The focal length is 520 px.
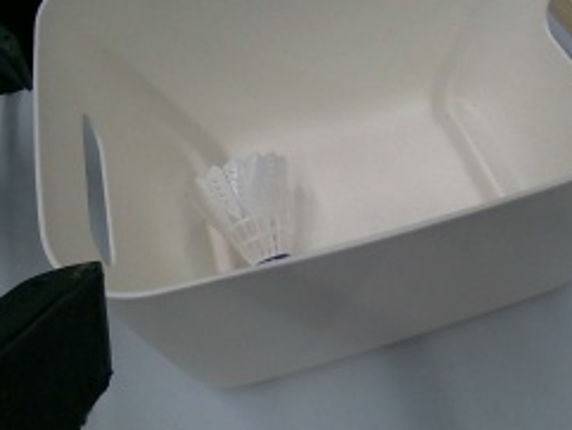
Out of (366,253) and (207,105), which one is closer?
(366,253)

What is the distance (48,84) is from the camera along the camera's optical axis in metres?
0.224

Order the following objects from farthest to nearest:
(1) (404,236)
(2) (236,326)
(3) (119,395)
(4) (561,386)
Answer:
(3) (119,395), (4) (561,386), (2) (236,326), (1) (404,236)

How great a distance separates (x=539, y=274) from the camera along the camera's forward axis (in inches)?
9.72

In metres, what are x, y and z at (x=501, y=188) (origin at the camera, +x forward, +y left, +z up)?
(0.326, -0.139, 0.017)

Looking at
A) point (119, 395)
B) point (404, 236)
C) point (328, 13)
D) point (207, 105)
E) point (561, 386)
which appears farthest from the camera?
point (207, 105)

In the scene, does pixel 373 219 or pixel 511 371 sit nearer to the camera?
pixel 511 371

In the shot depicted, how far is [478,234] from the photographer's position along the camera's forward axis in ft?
0.580

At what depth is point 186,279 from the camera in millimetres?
309

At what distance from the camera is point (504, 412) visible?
0.262m

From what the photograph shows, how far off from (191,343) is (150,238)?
9.8 cm

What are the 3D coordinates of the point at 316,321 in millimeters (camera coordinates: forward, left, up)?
(211, -13, -44)

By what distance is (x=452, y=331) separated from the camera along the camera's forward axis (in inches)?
11.37

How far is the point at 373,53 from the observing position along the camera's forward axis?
0.339 meters

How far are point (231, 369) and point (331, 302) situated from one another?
7.5cm

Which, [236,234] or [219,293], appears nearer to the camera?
[219,293]

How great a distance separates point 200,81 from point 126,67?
0.157ft

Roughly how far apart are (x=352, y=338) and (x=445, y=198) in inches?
5.13

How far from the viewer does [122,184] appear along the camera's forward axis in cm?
27.6

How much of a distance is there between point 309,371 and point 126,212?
0.428 ft

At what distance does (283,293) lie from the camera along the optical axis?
0.578ft

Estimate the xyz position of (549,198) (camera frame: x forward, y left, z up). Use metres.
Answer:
(0.171, -0.089, 0.006)

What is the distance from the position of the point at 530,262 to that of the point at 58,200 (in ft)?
0.645
